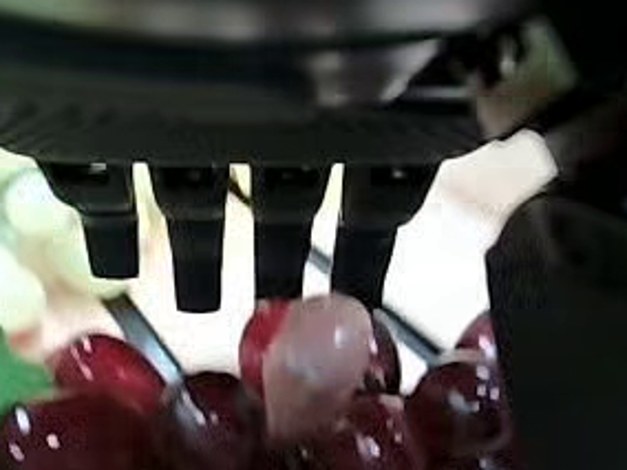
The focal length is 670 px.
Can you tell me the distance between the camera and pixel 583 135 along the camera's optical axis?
2.66 inches

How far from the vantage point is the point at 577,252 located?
65mm

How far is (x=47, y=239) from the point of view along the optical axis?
213 mm

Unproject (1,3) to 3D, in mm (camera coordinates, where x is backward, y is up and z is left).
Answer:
(-51, 17, 23)

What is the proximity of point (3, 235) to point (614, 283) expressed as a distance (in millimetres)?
196

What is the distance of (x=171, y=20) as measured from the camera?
0.053m

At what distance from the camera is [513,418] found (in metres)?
0.078

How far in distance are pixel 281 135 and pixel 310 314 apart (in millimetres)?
67

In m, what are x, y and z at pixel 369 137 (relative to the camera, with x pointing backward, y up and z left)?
(-0.075, 0.010, -0.006)

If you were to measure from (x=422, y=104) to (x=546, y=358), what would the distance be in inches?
1.12

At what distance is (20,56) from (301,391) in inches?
3.57

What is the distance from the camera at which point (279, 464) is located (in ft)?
0.431

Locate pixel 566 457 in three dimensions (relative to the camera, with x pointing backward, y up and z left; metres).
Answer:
(-0.073, -0.024, -0.027)

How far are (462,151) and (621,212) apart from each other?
0.067 feet

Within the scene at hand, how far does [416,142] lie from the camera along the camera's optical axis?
0.076 m

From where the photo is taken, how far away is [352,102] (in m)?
0.066

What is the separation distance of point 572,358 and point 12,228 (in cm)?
19.0

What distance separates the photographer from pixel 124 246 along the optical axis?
0.408 feet
